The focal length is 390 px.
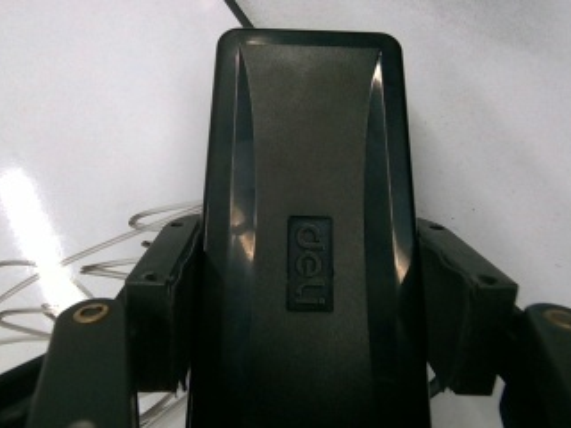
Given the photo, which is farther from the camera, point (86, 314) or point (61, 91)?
point (61, 91)

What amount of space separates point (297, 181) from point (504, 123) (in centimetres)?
9.5

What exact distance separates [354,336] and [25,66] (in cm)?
13.8

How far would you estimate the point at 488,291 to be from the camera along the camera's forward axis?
0.063 meters

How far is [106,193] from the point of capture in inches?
4.60

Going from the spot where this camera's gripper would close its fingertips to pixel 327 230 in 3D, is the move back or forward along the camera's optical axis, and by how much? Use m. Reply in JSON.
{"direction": "back", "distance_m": 0.034}

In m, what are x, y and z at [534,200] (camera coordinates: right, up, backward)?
(0.080, 0.004, -0.130)

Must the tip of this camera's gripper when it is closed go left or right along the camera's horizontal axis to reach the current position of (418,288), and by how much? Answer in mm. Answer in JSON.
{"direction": "right", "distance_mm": 24}

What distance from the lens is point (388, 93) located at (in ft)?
0.284

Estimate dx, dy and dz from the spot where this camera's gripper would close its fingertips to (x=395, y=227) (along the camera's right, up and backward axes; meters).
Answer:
(0.020, 0.004, 0.032)

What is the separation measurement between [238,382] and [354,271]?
0.030m

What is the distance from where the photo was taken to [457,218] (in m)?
0.126

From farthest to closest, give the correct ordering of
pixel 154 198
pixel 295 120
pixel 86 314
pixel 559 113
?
pixel 559 113
pixel 154 198
pixel 295 120
pixel 86 314

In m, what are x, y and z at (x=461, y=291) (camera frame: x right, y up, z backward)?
(0.029, -0.013, -0.067)

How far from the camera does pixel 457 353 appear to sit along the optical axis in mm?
67

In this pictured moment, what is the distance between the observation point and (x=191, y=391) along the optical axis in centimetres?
7.2

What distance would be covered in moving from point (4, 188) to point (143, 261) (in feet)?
0.260

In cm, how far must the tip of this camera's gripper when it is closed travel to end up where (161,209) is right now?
4.1

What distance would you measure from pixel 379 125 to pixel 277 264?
0.037 meters

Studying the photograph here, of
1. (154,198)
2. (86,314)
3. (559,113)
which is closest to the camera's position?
(86,314)

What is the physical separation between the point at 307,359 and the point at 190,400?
0.024 m

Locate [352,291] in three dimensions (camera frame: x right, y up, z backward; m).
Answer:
(0.013, -0.015, -0.076)

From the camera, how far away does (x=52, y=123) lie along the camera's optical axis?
12.2 centimetres

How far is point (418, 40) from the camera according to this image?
0.145 meters

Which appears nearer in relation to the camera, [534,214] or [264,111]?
[264,111]

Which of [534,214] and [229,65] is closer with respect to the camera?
[229,65]

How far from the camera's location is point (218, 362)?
72 millimetres
